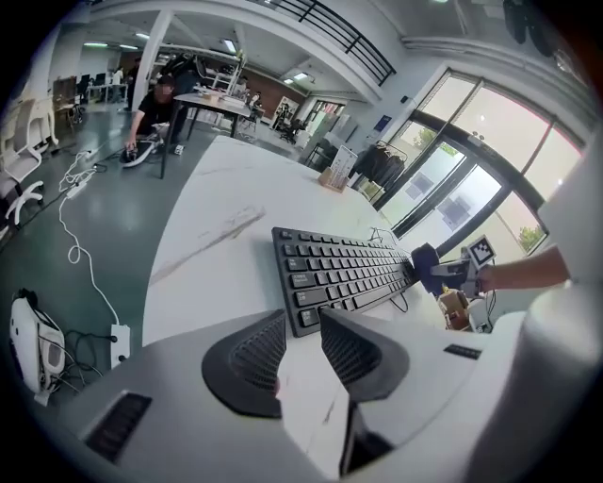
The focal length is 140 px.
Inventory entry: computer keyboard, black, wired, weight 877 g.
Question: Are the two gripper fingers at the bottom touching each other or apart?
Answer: Apart

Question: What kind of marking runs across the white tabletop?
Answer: Marble-like veins

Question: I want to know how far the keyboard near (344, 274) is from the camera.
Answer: 18.6 centimeters

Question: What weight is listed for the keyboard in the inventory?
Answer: The keyboard's listed weight is 877 g.

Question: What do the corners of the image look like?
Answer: Dark and rounded off

